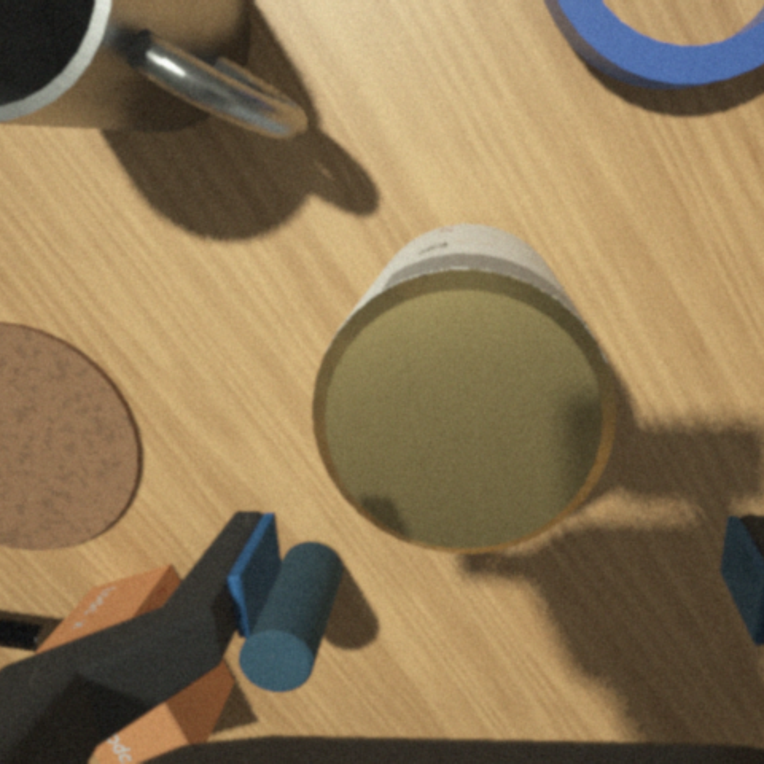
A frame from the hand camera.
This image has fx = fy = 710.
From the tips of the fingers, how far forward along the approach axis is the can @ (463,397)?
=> The can @ (463,397): 5.0 centimeters.
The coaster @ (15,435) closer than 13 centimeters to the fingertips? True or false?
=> false
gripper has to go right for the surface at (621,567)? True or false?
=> true
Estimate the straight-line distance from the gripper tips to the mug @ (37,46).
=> 22.8 centimeters.
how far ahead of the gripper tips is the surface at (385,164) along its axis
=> Roughly 16.1 centimeters ahead of the tips.
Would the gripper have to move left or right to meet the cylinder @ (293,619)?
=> Should be left.
